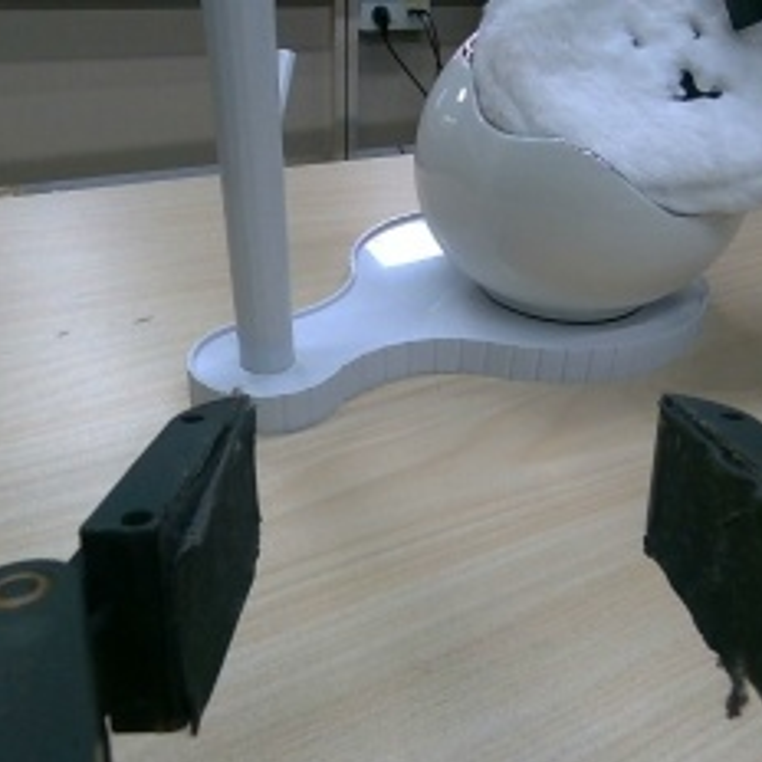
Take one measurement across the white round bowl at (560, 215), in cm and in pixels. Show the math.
Physical size ≈ 11.7 cm
Opposite edges: (421, 126), (673, 293)
Size in the image = √((673 - 421)² + (293 - 126)²) = 302 px
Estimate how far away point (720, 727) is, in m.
0.16
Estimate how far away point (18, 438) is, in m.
0.24
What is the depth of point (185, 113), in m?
1.55
